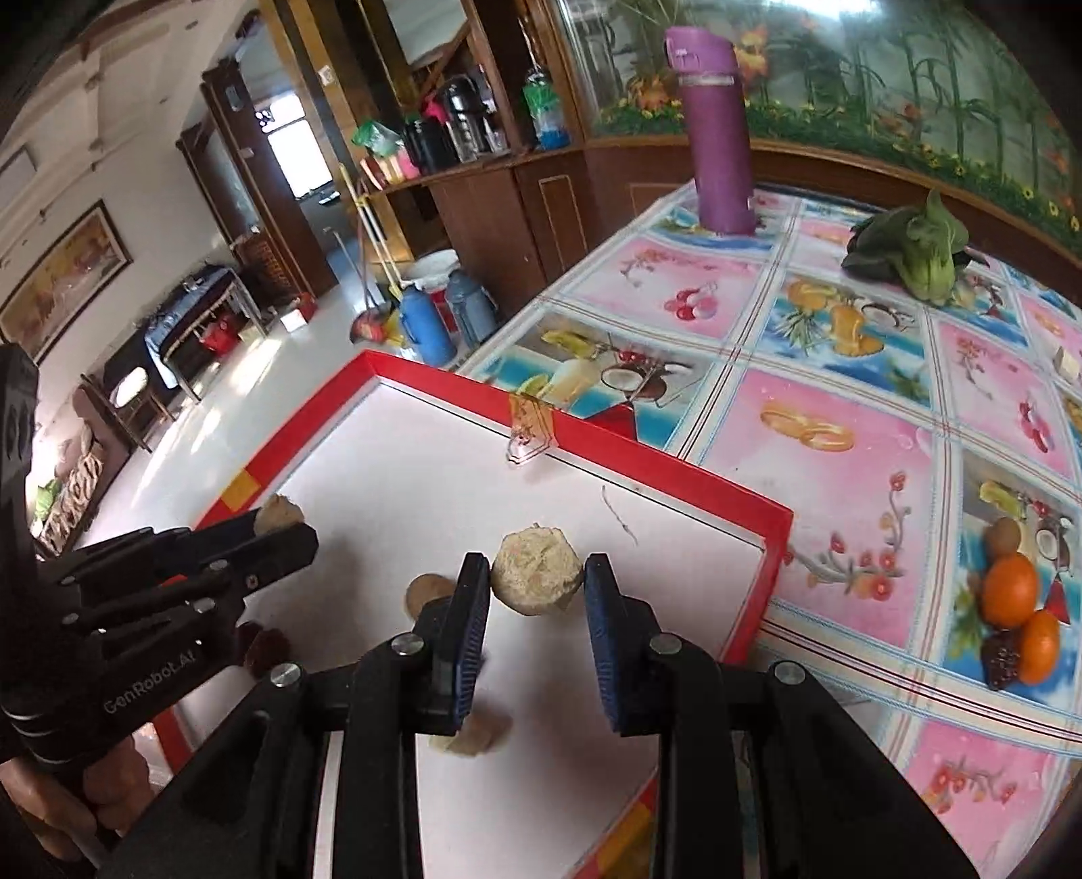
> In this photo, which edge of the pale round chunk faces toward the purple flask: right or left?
Right
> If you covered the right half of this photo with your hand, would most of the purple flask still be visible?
No
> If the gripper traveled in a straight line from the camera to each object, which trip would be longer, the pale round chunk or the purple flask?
The purple flask
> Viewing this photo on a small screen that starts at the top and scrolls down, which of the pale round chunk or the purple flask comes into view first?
The purple flask
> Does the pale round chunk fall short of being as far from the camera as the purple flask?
Yes
